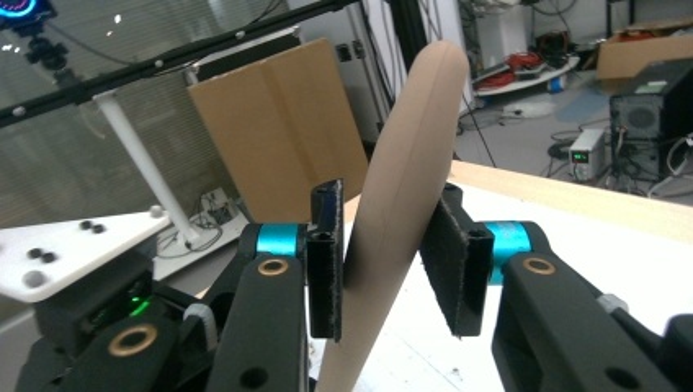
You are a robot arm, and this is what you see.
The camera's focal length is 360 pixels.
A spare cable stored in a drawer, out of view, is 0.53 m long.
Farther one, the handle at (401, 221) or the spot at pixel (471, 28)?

The spot at pixel (471, 28).

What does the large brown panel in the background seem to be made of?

It seems to be made of cardboard.

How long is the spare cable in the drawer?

The spare cable is 0.53 m long.

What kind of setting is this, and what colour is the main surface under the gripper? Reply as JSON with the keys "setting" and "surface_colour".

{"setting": "indoor lab or workshop", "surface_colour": "white"}

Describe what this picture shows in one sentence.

A black gripper with blue bands holds a long, smooth, beige object with a rounded end, with a cluttered workspace behind it.

